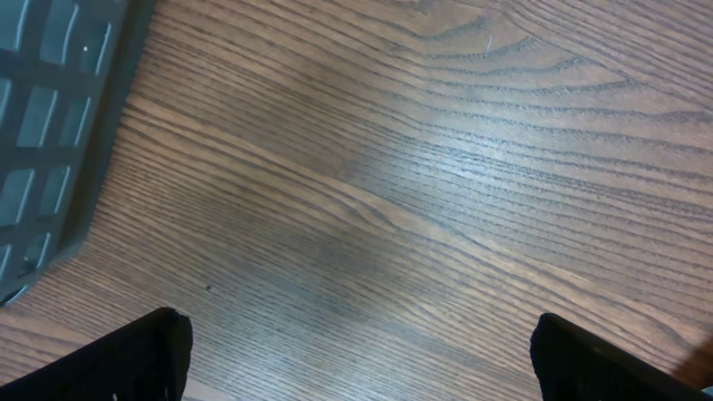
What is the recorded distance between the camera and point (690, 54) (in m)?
0.210

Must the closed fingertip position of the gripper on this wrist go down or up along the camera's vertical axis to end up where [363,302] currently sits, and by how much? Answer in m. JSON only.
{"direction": "down", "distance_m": 0.031}

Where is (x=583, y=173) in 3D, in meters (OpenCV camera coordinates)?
(0.137, -0.017, 0.219)

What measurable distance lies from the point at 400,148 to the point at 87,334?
24.0cm

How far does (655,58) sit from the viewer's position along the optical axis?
0.210 meters

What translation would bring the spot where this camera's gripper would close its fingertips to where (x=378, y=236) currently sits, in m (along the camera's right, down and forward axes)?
(0.014, -0.012, 0.131)

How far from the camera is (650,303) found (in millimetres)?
227

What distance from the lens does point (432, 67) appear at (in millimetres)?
214

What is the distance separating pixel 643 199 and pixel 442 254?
12.7cm

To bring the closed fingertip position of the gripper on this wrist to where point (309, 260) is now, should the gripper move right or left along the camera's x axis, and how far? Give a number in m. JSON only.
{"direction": "left", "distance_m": 0.030}

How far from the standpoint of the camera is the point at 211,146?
0.223m

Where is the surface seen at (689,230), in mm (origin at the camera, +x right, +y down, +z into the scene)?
(204, 18, 221)

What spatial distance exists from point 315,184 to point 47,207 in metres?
0.135

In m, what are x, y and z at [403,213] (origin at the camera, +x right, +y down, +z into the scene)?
(0.028, 0.007, 0.224)

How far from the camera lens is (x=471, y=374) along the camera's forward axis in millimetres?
236

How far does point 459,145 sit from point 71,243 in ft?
0.788

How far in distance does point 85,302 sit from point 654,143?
0.374 metres

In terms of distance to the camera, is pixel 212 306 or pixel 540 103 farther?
pixel 212 306

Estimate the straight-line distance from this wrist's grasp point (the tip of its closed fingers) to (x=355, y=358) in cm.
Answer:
15.7

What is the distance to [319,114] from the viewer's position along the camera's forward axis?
0.219 meters

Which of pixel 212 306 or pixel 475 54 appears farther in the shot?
pixel 212 306

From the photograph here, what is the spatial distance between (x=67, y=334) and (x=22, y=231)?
0.382 ft

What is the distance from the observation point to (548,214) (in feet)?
0.729

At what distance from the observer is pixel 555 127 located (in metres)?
0.216
